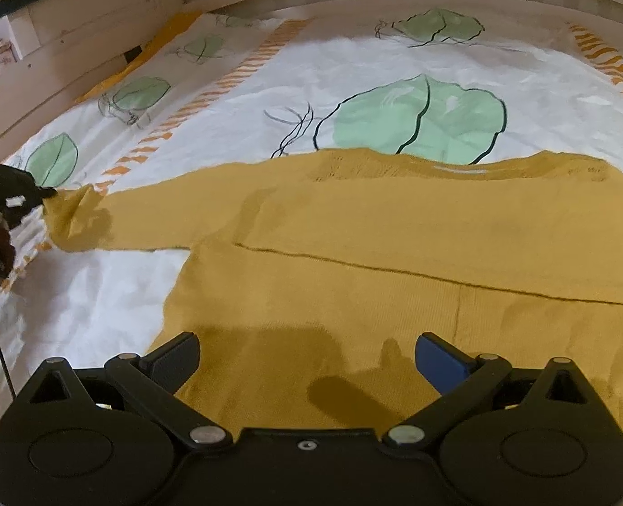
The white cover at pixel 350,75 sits 0.508 metres from the camera.
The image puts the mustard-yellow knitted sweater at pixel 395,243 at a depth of 0.221 metres.
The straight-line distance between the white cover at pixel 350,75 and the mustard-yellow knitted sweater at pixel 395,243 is 0.408 metres.
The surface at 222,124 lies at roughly 0.473 metres from the camera.
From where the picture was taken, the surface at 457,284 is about 0.188 metres away.
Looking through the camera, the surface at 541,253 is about 0.181 metres away.
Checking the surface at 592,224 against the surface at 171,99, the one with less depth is the surface at 592,224.
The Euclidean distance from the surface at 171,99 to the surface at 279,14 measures 0.563 metres.
